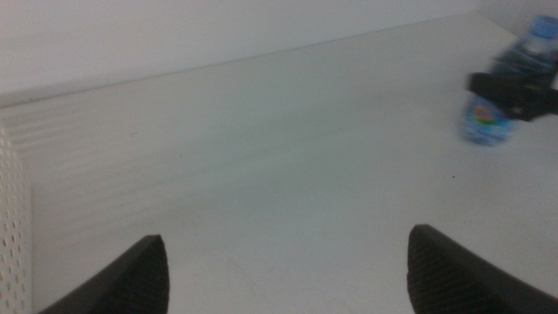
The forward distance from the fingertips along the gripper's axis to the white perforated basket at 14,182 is 26 centimetres.
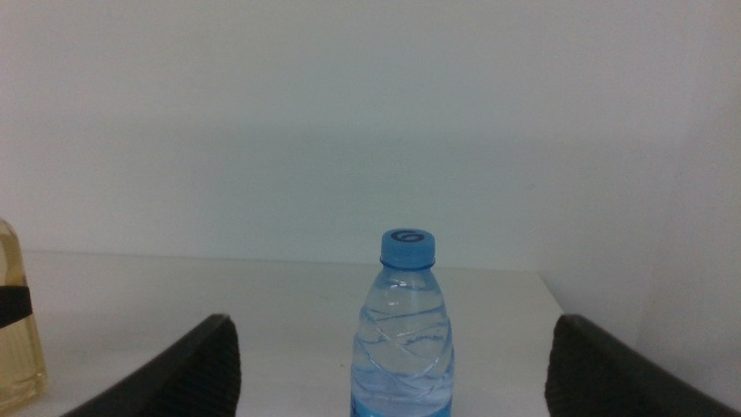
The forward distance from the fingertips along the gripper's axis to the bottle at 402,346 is 15 centimetres.
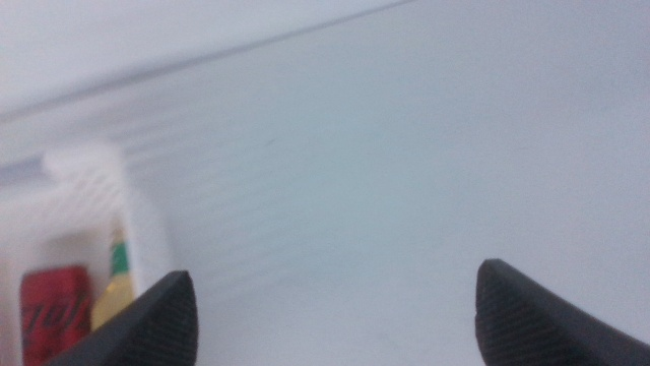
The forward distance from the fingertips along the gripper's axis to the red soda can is 25 centimetres.
